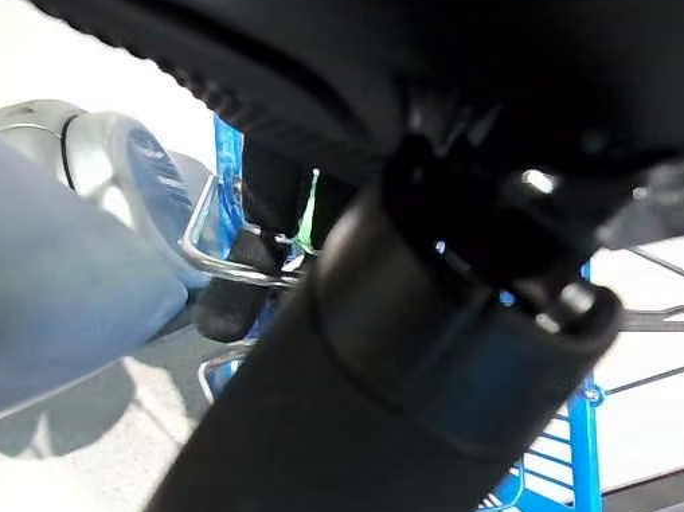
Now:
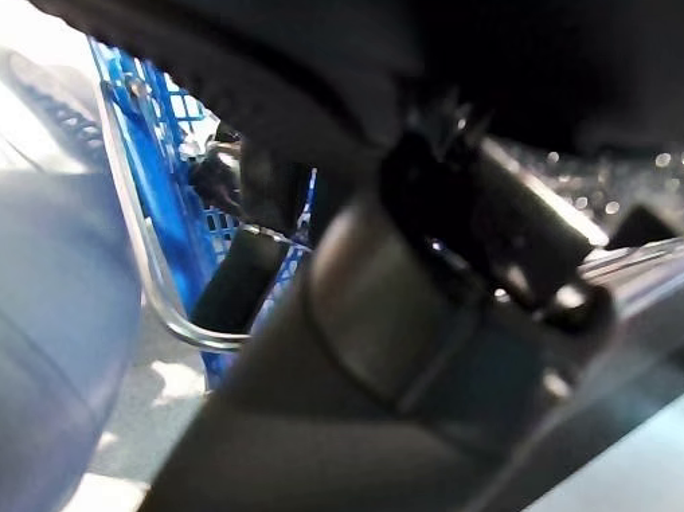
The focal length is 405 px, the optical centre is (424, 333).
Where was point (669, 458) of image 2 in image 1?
out of view
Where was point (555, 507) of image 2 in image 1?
out of view
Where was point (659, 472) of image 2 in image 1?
out of view
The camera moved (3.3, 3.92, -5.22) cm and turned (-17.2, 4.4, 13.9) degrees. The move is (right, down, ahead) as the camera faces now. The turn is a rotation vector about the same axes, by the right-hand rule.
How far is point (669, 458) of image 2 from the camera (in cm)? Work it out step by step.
Same point in image 1: out of view, so can't triangulate
Depth by eye ≈ 78.2 cm
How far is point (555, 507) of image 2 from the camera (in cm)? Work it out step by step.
Same point in image 1: out of view, so can't triangulate
Depth by eye ≈ 75.0 cm
